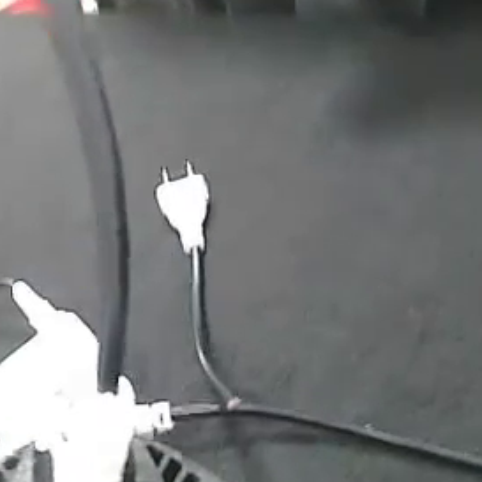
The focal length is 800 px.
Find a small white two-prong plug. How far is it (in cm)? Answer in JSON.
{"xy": [182, 198], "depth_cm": 39.1}
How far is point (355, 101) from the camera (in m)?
0.407
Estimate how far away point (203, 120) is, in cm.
44.3
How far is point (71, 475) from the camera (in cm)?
12.1
